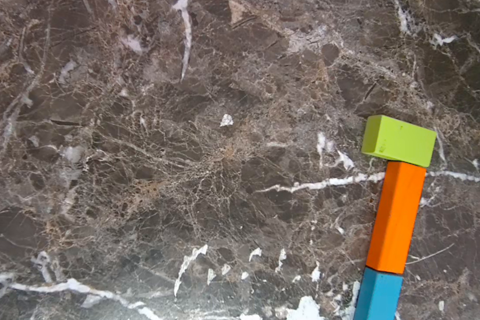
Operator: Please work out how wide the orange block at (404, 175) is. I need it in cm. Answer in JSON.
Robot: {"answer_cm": 3.3}
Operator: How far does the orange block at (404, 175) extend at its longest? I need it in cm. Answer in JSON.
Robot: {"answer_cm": 9.0}
